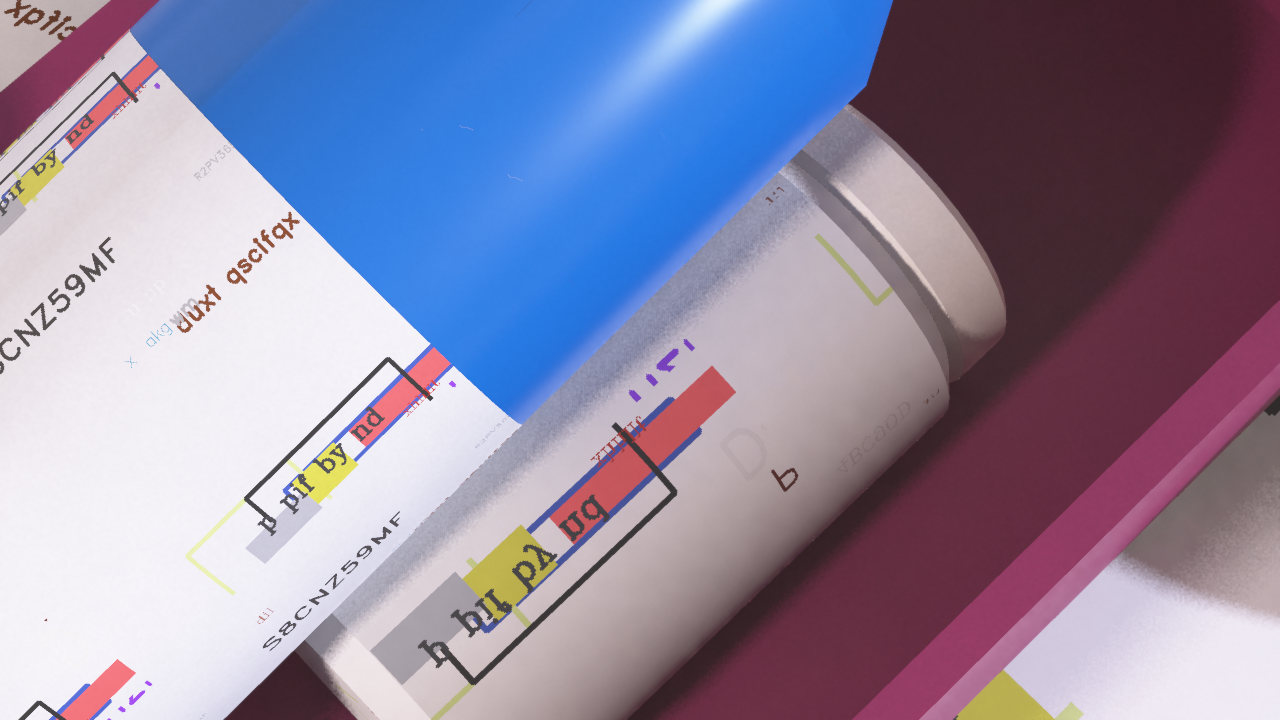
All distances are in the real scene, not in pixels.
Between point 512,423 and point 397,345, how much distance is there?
0.113ft

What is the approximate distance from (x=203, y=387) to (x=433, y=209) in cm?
4.2

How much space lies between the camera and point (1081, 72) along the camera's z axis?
58.3 cm

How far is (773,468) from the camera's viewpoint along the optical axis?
0.495 meters

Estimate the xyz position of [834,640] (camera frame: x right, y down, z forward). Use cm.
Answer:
(3.8, 5.4, 55.0)

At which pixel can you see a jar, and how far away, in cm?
(682, 454), 48.8 cm

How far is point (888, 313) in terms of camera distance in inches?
19.64

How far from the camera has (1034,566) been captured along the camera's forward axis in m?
0.435

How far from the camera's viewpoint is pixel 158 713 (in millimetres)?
431

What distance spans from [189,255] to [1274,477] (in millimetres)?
246

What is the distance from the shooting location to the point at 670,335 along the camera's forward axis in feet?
1.610

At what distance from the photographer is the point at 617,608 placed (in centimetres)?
48.7

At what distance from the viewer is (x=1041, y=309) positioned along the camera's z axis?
569mm

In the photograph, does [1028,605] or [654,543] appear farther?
[654,543]

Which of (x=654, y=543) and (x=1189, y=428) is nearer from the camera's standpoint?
(x=1189, y=428)

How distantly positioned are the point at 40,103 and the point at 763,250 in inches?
6.65

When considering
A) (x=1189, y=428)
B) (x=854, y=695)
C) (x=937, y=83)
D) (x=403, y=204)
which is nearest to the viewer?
(x=403, y=204)

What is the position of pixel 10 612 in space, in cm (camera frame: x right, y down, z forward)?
(-9.1, 3.7, 41.2)
